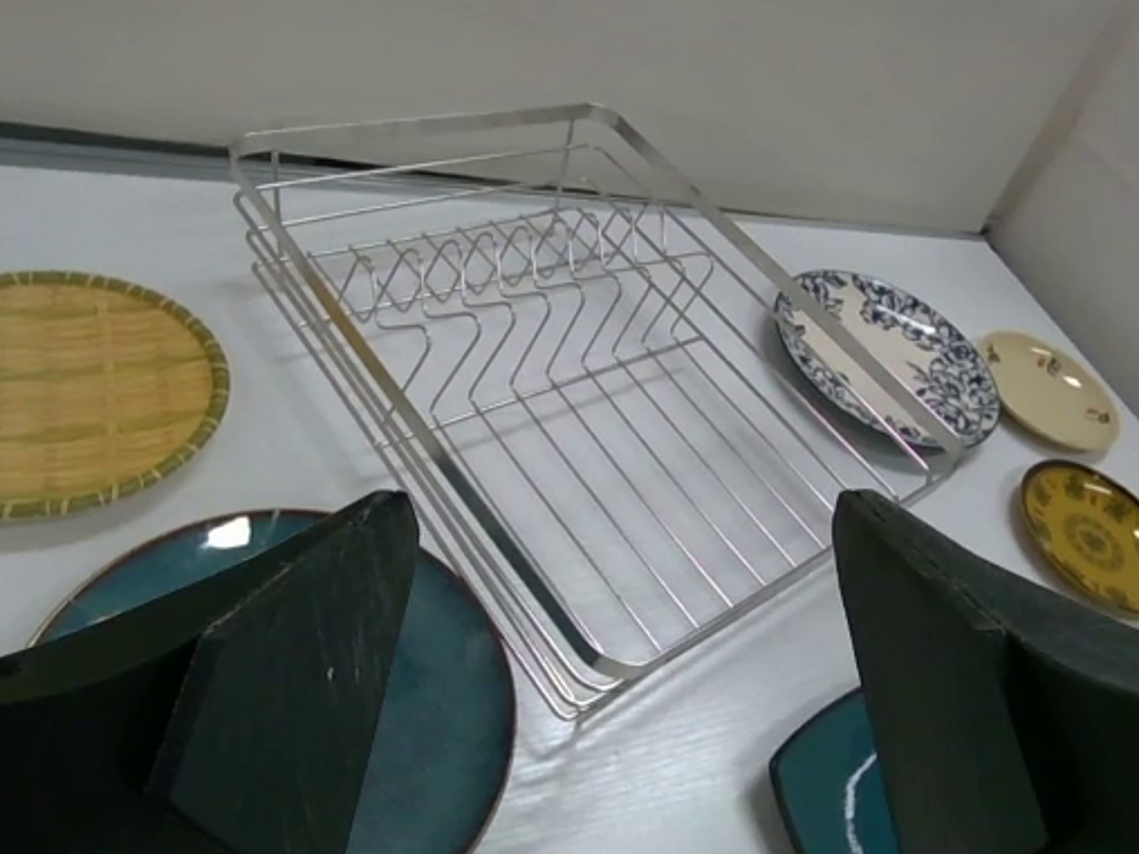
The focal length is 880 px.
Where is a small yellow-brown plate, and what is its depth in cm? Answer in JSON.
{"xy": [1102, 539], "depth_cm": 71.5}
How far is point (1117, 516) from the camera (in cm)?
73.4
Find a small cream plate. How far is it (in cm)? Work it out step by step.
Position in the image: (1050, 391)
Edges: (979, 341), (1113, 442)
Size in pixels = sqrt((1113 - 979)^2 + (442 - 341)^2) = 168 px
Actual size ≈ 15.4 cm
Depth = focal length * actual size / size in pixels = 880 * 15.4 / 168 = 80.7 cm
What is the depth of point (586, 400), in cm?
63.1
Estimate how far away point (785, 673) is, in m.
0.53
